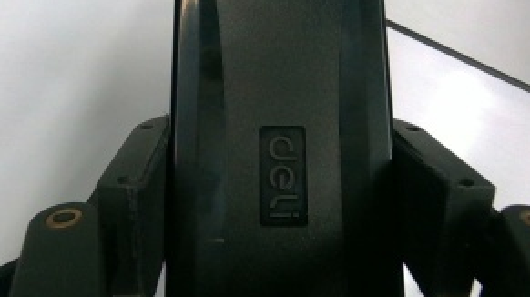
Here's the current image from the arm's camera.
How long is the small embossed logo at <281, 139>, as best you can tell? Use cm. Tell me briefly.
I'd guess 1.9 centimetres.
